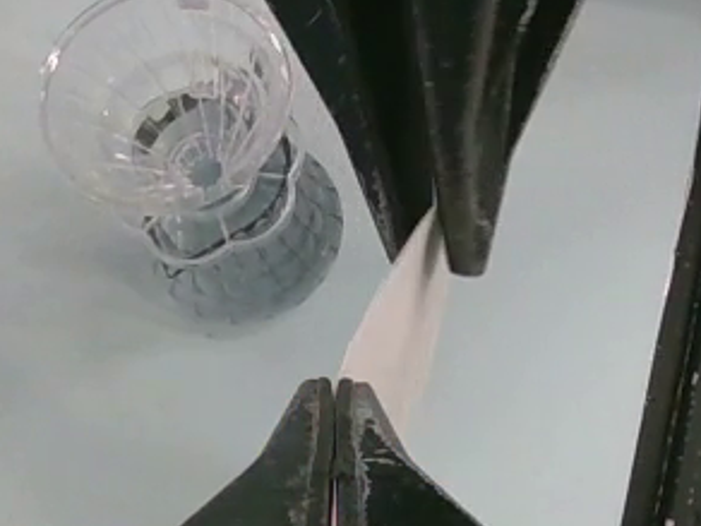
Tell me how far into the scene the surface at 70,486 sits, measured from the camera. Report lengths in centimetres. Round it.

Approximately 50 centimetres.

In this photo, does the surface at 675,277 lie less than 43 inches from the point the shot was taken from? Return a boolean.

True

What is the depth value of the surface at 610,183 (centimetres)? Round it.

Approximately 54 centimetres.

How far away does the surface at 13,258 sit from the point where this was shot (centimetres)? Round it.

Approximately 55 centimetres.

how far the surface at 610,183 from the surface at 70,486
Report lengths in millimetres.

Approximately 344 millimetres.

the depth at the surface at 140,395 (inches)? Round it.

Approximately 20 inches.

